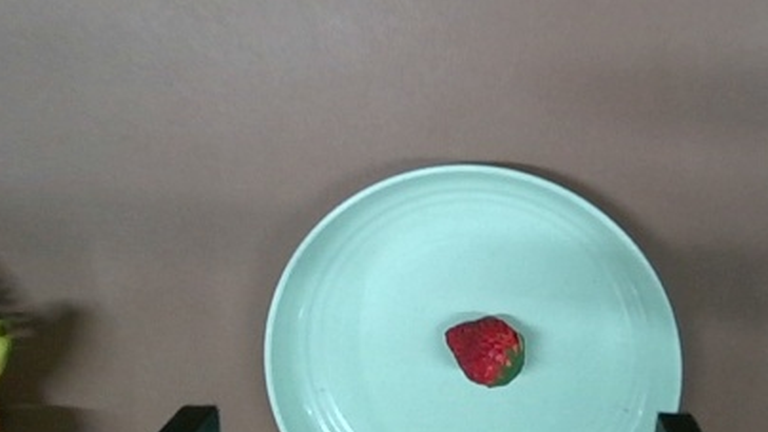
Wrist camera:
Camera distance of the red strawberry at (489, 349)? Roughly is fine. Use a full sentence.
Answer:
Looking through the camera, the red strawberry at (489, 349) is about 34 cm away.
Estimate the red strawberry at (489, 349)'s real width, not how big it looks in the image. Roughly is fine. Use a full sentence.
Answer:
The span of the red strawberry at (489, 349) from edge to edge is 3 cm.
